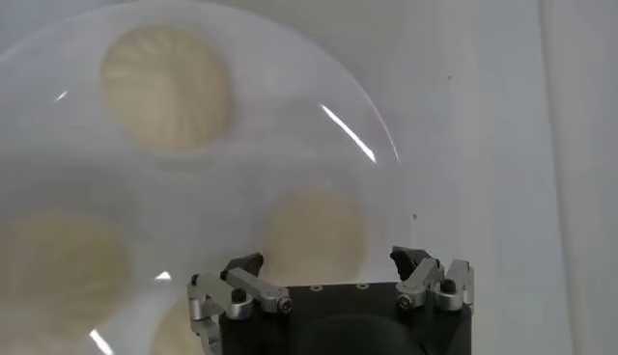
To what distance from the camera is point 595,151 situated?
343 mm

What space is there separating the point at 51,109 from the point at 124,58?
54 millimetres

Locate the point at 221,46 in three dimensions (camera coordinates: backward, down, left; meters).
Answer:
(-0.235, -0.102, 0.067)

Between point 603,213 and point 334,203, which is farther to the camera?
point 603,213

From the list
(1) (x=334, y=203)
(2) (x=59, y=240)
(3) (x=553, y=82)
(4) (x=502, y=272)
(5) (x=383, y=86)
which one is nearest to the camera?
(2) (x=59, y=240)

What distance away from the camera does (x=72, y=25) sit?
0.636ft

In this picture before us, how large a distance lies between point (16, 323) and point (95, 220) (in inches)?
2.77

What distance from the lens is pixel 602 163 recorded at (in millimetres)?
338

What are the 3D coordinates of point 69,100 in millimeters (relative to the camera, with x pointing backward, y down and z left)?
(-198, -52, 153)

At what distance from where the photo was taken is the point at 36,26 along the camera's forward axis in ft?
0.687

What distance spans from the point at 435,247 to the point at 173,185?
242 millimetres

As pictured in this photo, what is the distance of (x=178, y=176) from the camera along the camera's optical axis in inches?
9.01

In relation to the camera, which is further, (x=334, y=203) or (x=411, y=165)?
(x=411, y=165)

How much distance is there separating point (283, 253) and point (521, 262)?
0.272 metres

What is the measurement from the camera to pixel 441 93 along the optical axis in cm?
32.9

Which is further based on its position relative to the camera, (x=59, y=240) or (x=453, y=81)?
(x=453, y=81)

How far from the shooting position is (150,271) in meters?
0.218

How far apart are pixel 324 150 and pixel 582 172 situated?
0.307 meters

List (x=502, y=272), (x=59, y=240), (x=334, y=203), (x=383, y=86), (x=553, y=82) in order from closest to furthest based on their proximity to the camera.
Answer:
(x=59, y=240), (x=334, y=203), (x=383, y=86), (x=502, y=272), (x=553, y=82)

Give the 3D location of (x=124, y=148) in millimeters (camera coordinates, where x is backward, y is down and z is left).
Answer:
(-215, -24, 128)

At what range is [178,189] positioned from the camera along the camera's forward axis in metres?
0.228

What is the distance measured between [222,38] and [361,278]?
0.221m

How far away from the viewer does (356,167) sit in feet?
0.906
